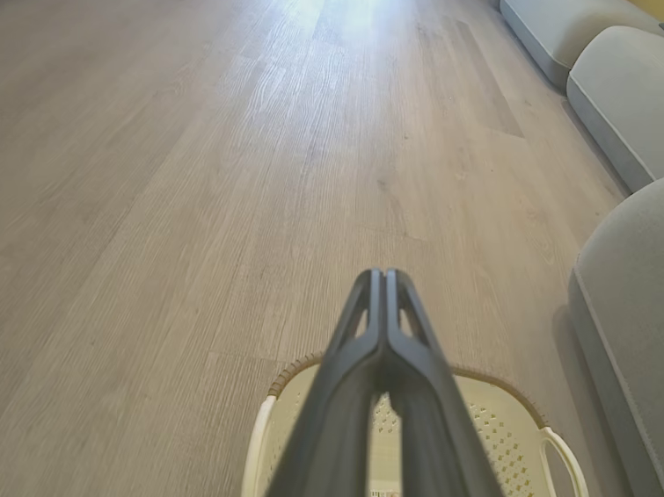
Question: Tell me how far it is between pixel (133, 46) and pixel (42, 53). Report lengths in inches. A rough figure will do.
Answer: 8

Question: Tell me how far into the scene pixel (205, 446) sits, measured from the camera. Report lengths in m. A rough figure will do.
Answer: 0.51

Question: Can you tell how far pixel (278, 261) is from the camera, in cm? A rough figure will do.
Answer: 73

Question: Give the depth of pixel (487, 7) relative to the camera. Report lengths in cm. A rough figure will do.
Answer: 247

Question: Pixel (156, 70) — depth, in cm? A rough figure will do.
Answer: 107

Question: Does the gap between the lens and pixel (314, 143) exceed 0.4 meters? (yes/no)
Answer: Yes

